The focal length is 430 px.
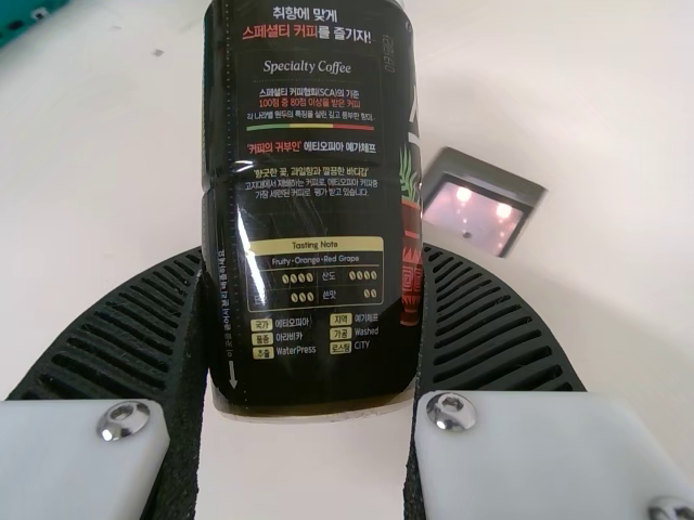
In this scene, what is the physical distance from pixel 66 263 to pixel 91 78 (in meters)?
0.16

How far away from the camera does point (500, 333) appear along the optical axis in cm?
8.7

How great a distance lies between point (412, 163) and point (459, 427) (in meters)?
0.07

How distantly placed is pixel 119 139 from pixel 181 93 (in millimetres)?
53

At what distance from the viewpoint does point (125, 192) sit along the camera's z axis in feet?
0.85

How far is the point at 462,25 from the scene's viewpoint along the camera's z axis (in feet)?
0.98

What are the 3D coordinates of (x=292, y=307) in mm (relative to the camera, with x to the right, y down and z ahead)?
(-12, 11, 94)

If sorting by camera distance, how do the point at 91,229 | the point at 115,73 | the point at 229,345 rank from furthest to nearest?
the point at 115,73
the point at 91,229
the point at 229,345

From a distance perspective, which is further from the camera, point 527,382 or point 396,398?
point 396,398

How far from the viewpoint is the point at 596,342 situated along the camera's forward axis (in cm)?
18.8

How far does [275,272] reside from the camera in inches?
3.72

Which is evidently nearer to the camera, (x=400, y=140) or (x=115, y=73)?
(x=400, y=140)

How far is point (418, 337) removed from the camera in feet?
0.34

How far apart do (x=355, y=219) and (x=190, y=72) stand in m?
0.27

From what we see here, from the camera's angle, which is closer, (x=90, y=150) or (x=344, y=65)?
(x=344, y=65)

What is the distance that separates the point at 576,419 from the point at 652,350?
15.9 centimetres

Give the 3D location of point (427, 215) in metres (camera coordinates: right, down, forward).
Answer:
(0.043, -0.024, 0.229)

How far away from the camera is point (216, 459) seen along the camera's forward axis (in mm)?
181

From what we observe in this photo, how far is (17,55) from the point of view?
0.34 m

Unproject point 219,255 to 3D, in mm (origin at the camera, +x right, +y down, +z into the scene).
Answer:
(-30, -1, 99)

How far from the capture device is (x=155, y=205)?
0.821 ft

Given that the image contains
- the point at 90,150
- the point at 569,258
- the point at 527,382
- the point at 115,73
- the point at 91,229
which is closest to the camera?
the point at 527,382

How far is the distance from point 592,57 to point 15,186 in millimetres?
380
